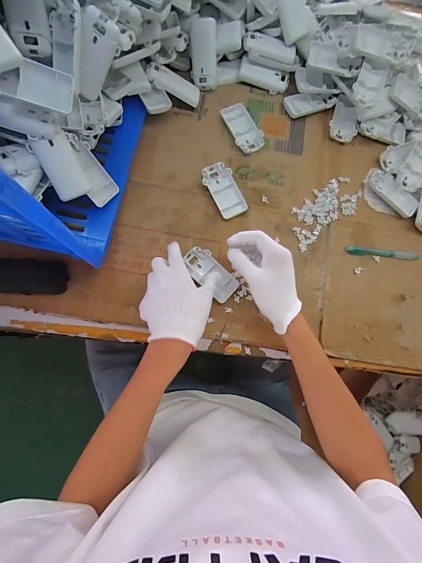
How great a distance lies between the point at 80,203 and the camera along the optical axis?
399 millimetres

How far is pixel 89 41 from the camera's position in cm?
33.3

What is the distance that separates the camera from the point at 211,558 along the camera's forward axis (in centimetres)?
22.5

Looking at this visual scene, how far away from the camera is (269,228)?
46.6 centimetres

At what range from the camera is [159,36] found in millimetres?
410

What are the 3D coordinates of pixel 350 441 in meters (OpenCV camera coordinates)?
(0.178, 0.204, 0.351)

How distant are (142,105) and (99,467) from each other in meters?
0.529

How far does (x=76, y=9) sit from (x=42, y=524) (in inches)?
21.58

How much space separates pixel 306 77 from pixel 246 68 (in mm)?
108

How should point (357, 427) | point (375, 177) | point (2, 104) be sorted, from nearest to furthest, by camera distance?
point (2, 104) → point (357, 427) → point (375, 177)

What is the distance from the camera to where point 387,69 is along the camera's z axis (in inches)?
18.04

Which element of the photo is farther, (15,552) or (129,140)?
(129,140)

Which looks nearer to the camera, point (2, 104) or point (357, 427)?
point (2, 104)

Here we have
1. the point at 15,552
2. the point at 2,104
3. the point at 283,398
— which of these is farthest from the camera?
the point at 283,398

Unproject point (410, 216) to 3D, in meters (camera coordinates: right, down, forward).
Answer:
(0.346, -0.113, 0.475)

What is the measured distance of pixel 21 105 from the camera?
0.312 metres

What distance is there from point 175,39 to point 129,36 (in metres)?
0.135

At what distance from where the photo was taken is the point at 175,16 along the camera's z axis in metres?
0.425

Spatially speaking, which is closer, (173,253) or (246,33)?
(173,253)

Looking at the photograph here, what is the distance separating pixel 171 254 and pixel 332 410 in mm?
303

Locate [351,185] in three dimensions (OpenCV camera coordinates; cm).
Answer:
(25.1, -17.2, 49.1)

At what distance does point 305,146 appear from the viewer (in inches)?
19.53

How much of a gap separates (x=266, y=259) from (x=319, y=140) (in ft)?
0.951
